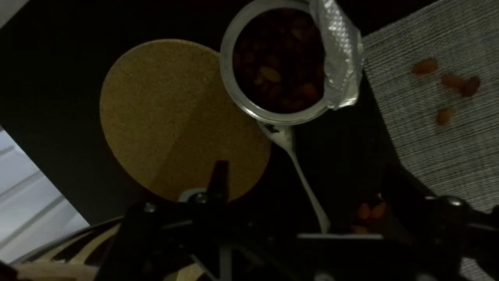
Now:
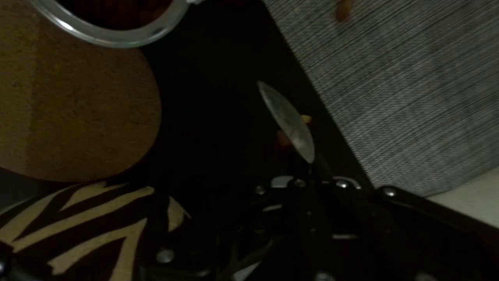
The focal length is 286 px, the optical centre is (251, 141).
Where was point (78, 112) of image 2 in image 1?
[206, 150]
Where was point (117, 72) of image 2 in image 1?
[246, 128]
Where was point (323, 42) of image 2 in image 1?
[420, 137]
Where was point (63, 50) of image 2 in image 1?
[215, 106]
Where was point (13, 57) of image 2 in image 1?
[179, 104]
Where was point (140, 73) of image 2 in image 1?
[262, 132]
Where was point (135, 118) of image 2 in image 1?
[246, 164]
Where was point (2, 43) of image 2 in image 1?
[177, 94]
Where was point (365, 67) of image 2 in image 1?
[455, 165]
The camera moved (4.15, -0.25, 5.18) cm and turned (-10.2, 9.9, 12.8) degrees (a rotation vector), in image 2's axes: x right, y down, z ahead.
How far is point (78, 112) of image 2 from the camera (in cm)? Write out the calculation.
Match in image 1: (206, 150)
Lens distortion: small
Without the rotation = (206, 150) rotated by (10.2, -9.9, -12.8) degrees = (151, 114)
Shift in x = 151 - 78 = 73 px
Pixels from centre = 151 - 251 = -100 px
Depth = (focal length · move right - pixels from centre · move ahead) / shift = (286 · 4.15 - (-100) · 5.18) / 73 = (1186.9 - (-518)) / 73 = 1704.9 / 73 = 23.4 cm
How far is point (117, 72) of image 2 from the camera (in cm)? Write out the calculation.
Match in image 1: (246, 128)
Lens distortion: small
Without the rotation = (246, 128) rotated by (10.2, -9.9, -12.8) degrees = (187, 83)
Shift in x = 187 - 117 = 70 px
Pixels from centre = 187 - 251 = -64 px
Depth = (focal length · move right - pixels from centre · move ahead) / shift = (286 · 4.15 - (-64) · 5.18) / 70 = (1186.9 - (-331.52)) / 70 = 1518.42 / 70 = 21.7 cm
